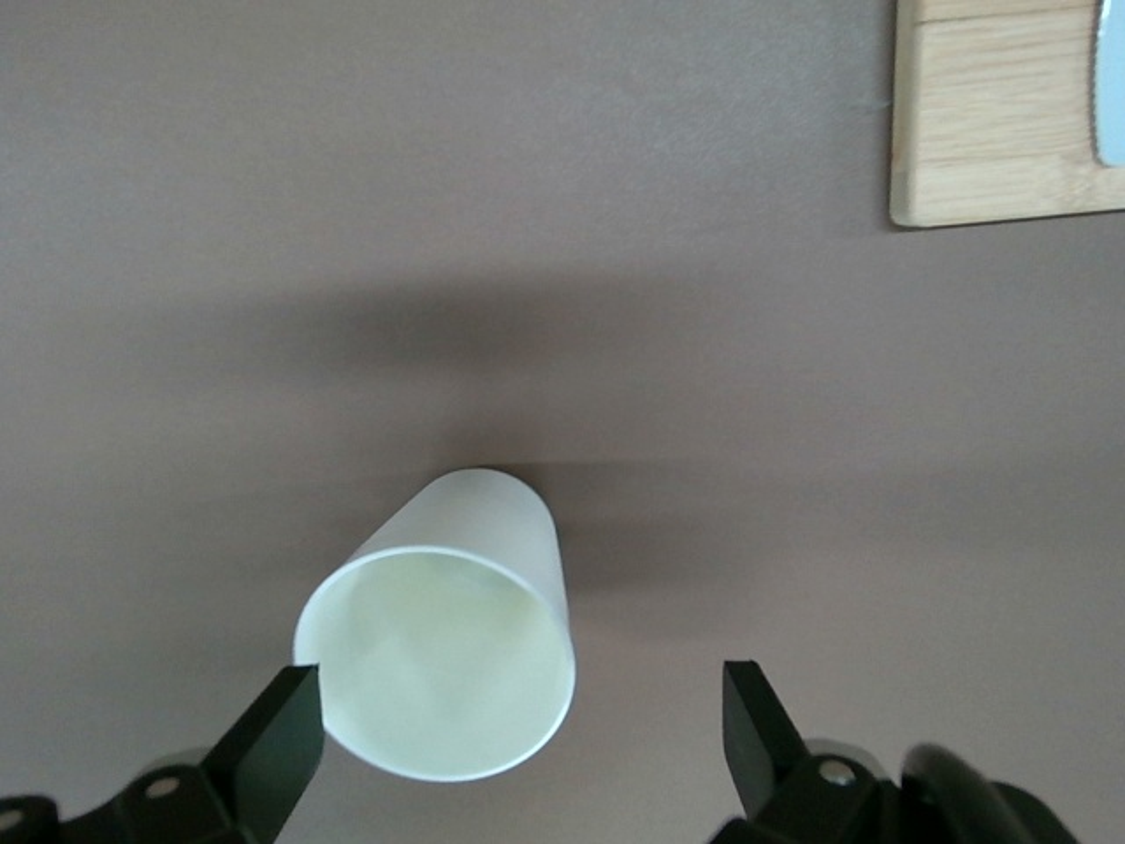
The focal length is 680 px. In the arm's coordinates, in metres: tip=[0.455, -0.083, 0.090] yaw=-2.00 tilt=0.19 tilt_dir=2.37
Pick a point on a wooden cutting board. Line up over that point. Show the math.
Wooden cutting board: pixel (994, 122)
Where the gripper would land: (546, 539)
Gap right in the picture ≈ 0.134 m
Gap up in the picture ≈ 0.131 m
Picture right, in the arm's axes = (cos(yaw), sin(yaw)) = (cos(-2.00), sin(-2.00)) = (-0.416, -0.909)
Picture up, in the arm's axes = (-sin(yaw), cos(yaw)) = (0.909, -0.416)
Move = gap right × picture right + gap up × picture up = 0.134 × (-0.416, -0.909) + 0.131 × (0.909, -0.416) = (0.063, -0.176) m
Target = tip + move = (0.455, -0.083) + (0.063, -0.176) = (0.518, -0.259) m
Length of the move = √(0.063² + (-0.176)²) = 0.187 m
Lined up to begin with (within 0.02 m)? 0.187 ≥ 0.02, so no
